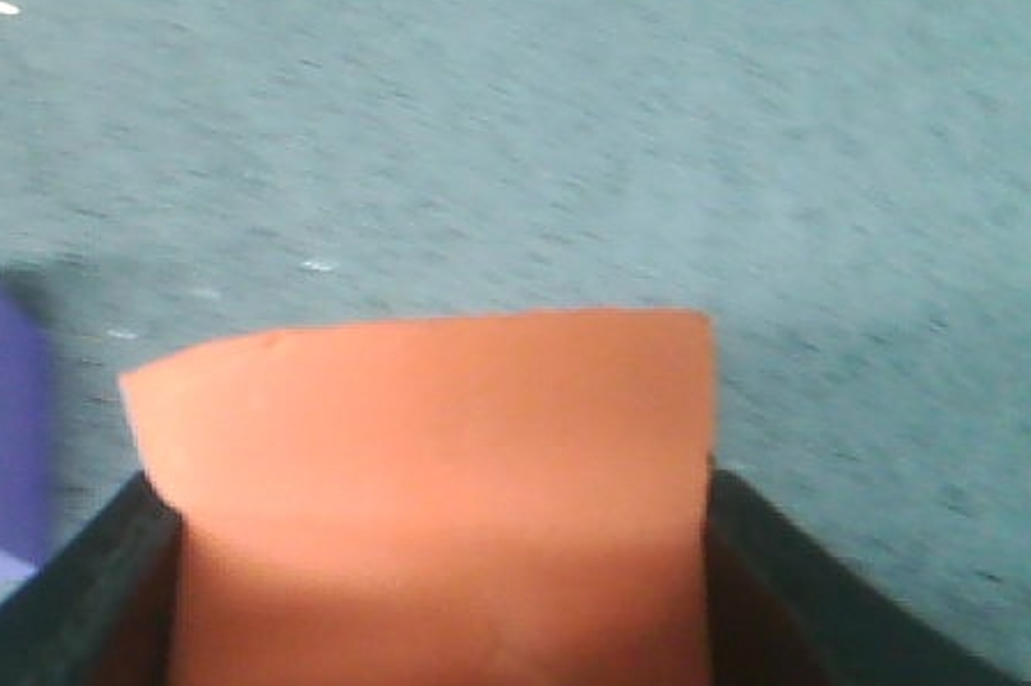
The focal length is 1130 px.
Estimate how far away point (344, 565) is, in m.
0.103
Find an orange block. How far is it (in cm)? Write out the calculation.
Position in the image: (440, 668)
Opposite edges: (180, 602), (702, 598)
Size in the image = √((702 − 180)² + (602 − 598)²) = 522 px
True size ≈ 4.8 cm
Depth = focal length × true size ÷ size in the image = 1130 × 4.8 ÷ 522 = 10.4 cm
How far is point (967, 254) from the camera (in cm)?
27.4
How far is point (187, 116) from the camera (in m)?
0.313
